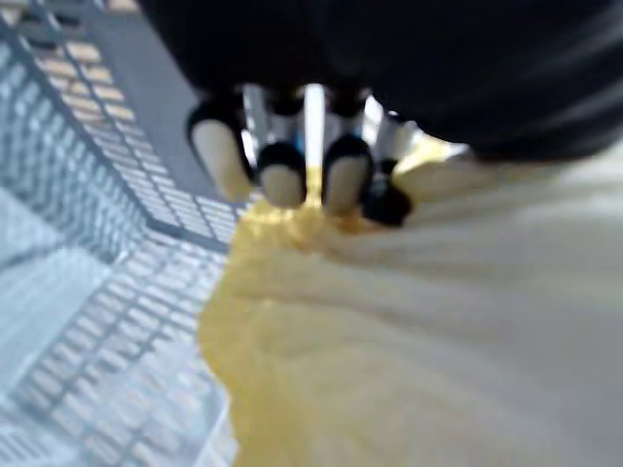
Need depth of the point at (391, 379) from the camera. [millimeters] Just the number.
68
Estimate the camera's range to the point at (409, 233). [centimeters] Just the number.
9
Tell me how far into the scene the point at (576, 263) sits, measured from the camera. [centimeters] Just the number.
6
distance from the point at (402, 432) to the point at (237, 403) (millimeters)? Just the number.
65
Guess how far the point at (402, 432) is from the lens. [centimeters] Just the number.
6
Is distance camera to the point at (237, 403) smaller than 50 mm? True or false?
false
